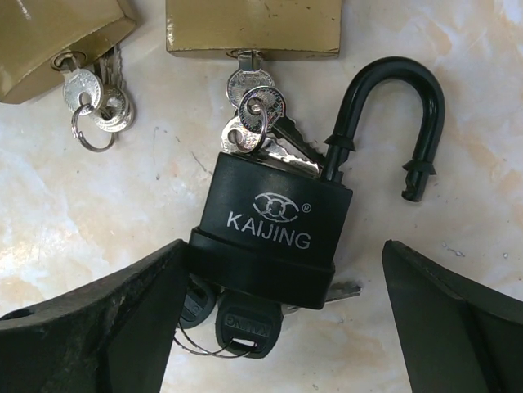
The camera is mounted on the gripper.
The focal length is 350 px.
Depth-wise, along the approach, the rectangular brass padlock near 287,29 lies in front of the fingers by 48 millimeters.
The lateral offset of the black padlock near 265,235 from the gripper fingertips is 8 millimeters to the left.
The scene depth at the black padlock near 265,235 is 128 millimeters.
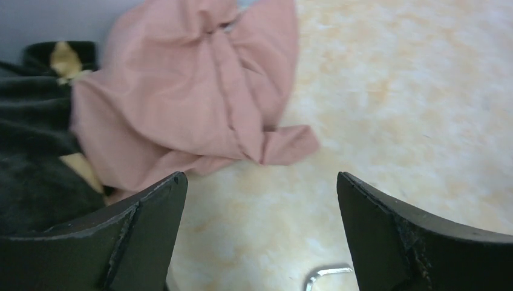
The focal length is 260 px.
Depth-wise, along the approach, the pink cloth near 178,106 lies in front of the fingers by 156 millimeters.
The lateral offset of the pink cloth near 178,106 from the gripper fingertips is 98 millimeters to the left.
